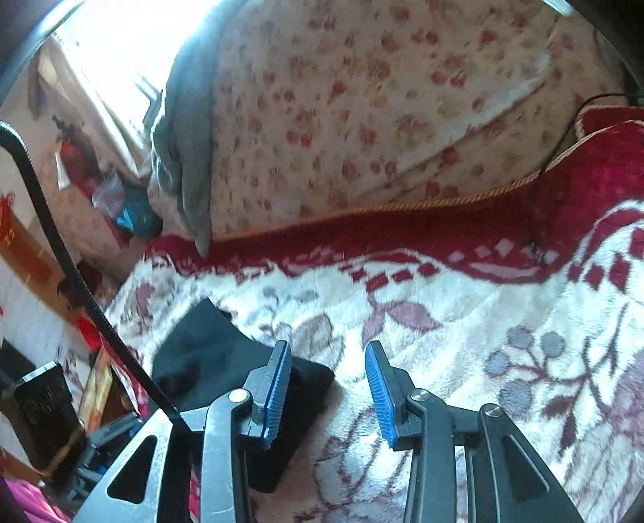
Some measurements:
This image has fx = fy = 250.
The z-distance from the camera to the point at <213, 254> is 64.6 centimetres.
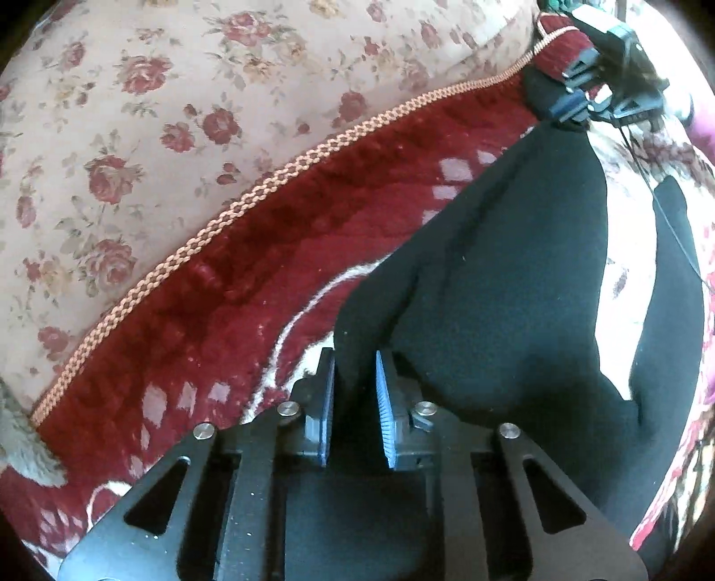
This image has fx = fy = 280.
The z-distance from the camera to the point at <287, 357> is 13.9 centimetres.
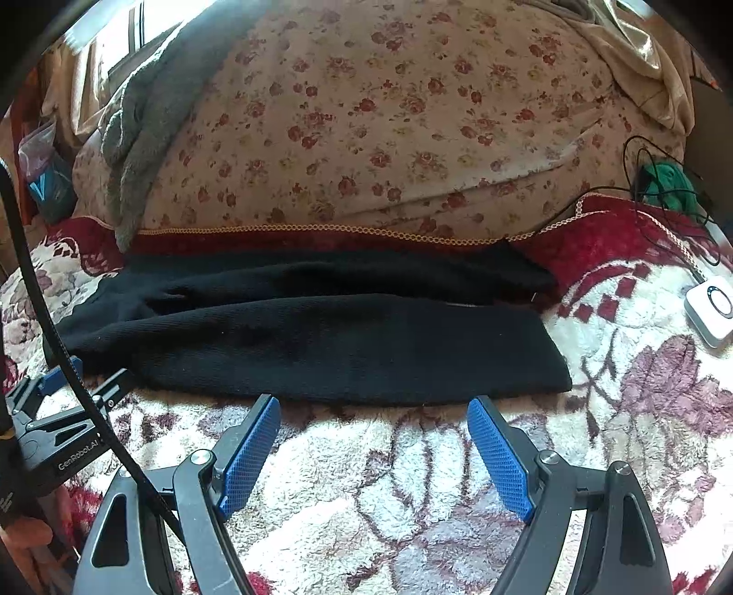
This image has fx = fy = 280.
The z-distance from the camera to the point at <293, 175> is 36.6 centimetres.
